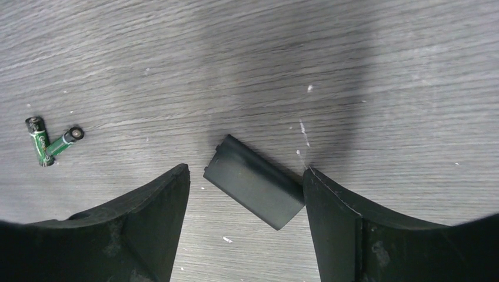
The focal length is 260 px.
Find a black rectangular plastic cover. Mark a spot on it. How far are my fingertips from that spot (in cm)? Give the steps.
Where the fingertips would meet: at (245, 170), depth ≈ 14.9 cm
Black rectangular plastic cover: at (239, 173), depth ≈ 15.9 cm
Forward = object depth − fingertip depth = 15.9 − 14.9 = 1.0 cm
Right of the fingertips ≈ -0.4 cm
Down from the fingertips ≈ 0.3 cm
Straight-line distance = √(forward² + right² + down²) = √(1.0² + (-0.4)² + 0.3²) = 1.1 cm
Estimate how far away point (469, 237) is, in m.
0.040
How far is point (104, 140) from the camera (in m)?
0.188
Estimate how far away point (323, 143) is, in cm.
14.0
